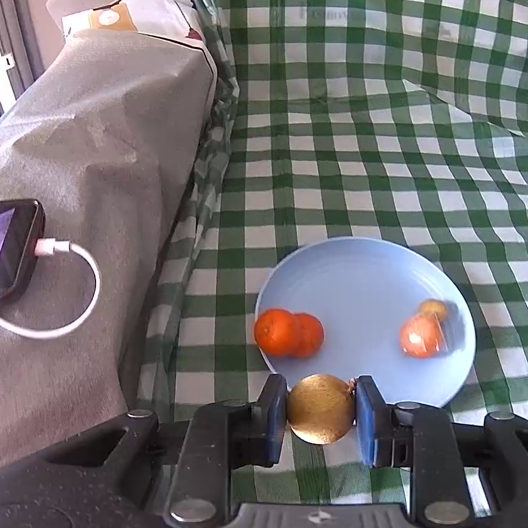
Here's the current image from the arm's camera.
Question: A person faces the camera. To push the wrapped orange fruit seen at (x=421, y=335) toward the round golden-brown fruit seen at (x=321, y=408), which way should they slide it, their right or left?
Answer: Right

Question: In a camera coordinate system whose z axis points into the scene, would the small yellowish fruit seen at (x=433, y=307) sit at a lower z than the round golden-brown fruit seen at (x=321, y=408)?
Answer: No

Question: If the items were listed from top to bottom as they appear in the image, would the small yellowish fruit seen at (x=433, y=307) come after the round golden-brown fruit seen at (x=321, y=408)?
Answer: No

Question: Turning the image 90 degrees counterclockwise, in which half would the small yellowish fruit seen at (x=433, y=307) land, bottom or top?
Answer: Top

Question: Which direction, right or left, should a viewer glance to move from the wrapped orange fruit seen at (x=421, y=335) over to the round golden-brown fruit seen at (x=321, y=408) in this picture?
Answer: Left

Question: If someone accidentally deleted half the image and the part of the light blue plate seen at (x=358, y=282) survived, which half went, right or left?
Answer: Left

